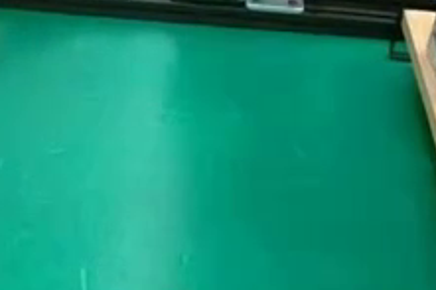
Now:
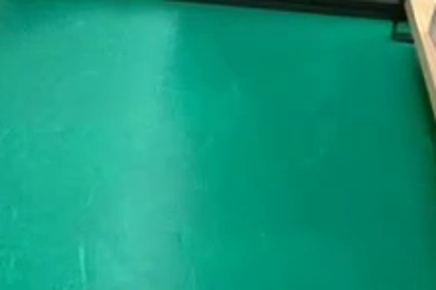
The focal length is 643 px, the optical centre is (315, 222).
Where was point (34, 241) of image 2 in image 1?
[35, 264]
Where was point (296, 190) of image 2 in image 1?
[296, 210]
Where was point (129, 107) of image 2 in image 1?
[129, 129]
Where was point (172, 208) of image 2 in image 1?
[173, 229]
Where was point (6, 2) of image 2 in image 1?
[8, 26]
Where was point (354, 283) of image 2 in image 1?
out of view
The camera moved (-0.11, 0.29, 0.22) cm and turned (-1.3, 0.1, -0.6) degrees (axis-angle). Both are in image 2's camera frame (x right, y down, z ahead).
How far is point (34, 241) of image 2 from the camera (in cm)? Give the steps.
Same point in image 1: (35, 264)
Lens distortion: small
Without the rotation = (35, 264) rotated by (1.3, -0.1, 0.6) degrees = (34, 246)
Disparity in y = 246 − 241 = 5 px, too small to triangulate
Estimated depth ≈ 35.5 cm
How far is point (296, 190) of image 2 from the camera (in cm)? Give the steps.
Same point in image 1: (296, 210)
Lens distortion: small
Without the rotation = (296, 210) rotated by (1.3, -0.1, 0.6) degrees = (295, 195)
Disparity in y = 195 − 190 = 5 px, too small to triangulate
Estimated depth ≈ 41.0 cm
